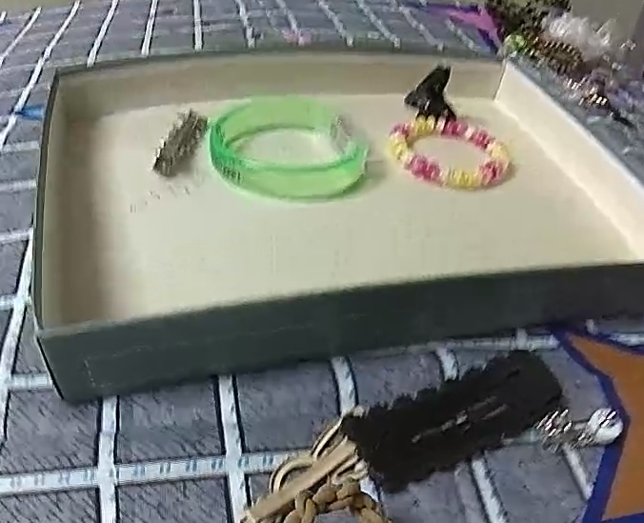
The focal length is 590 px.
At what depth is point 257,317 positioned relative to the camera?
0.18 m

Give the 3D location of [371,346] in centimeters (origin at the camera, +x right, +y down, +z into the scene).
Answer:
(1.7, 2.9, 20.4)

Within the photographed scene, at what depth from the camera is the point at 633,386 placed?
8.49 inches

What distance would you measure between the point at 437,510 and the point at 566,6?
0.58 metres

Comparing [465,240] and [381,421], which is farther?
[465,240]

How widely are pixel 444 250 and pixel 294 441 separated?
0.12 m

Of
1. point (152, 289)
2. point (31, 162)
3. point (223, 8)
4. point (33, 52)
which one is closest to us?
point (152, 289)

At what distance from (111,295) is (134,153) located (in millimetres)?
105

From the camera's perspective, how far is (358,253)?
24.5 centimetres

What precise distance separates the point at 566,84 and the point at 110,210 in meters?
0.40

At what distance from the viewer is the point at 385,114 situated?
35.1cm

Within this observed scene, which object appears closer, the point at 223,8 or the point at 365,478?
the point at 365,478

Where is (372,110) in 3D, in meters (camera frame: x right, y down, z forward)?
(0.030, -0.094, 0.353)

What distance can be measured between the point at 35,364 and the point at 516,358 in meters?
0.17

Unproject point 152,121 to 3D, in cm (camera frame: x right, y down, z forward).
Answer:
(-9.2, -8.3, 31.8)

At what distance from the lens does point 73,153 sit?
0.28 metres

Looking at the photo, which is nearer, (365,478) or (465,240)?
(365,478)

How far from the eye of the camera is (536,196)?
1.007ft

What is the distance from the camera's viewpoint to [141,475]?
0.16 meters

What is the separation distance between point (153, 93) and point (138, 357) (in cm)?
20.7

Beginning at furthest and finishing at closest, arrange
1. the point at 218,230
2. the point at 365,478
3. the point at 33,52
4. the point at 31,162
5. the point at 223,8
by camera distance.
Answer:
the point at 223,8
the point at 33,52
the point at 31,162
the point at 218,230
the point at 365,478

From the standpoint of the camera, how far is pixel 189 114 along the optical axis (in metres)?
0.31

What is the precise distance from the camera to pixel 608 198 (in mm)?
314
